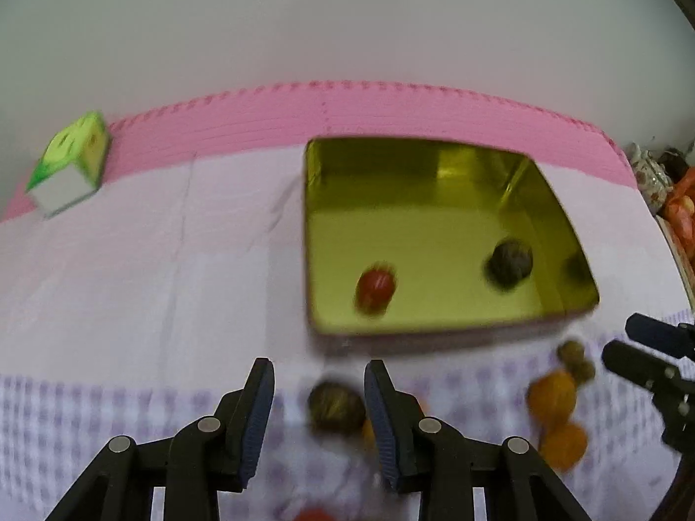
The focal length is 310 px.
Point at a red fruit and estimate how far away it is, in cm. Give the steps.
Position in the image: (377, 282)
Edges: (367, 313), (383, 266)
Size in the image = sqrt((383 - 367)^2 + (313 - 266)^2) = 50 px
True size ≈ 3.5 cm
Distance = focal length * true size / size in the image = 310 * 3.5 / 50 = 21.7 cm
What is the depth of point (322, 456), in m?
0.181
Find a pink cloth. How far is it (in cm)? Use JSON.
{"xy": [295, 112], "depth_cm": 33.6}
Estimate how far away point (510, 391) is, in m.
0.193
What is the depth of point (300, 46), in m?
0.319
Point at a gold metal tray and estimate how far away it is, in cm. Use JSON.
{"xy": [427, 208], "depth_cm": 26.8}
